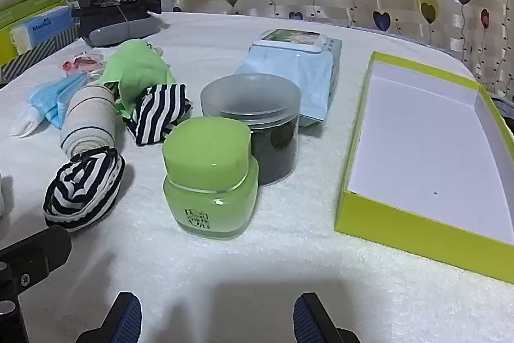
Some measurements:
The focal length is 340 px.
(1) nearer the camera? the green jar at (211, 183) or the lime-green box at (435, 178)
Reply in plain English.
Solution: In this photo, of the green jar at (211, 183) and the lime-green box at (435, 178), the one closer to the camera is the green jar.
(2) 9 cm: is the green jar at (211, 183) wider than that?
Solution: No.
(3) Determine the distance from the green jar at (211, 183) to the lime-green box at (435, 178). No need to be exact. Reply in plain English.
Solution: A straight line from the green jar at (211, 183) to the lime-green box at (435, 178) would be 7 in long.
